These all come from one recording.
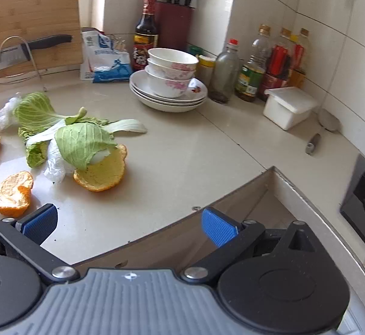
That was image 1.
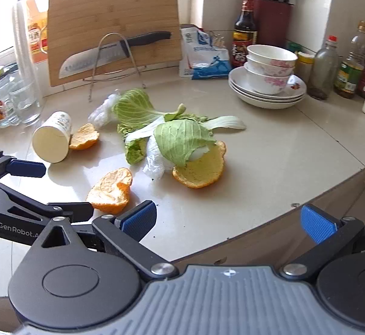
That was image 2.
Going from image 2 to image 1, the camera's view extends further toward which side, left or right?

right

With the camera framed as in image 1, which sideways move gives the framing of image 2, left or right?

left

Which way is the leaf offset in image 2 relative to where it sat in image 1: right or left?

right

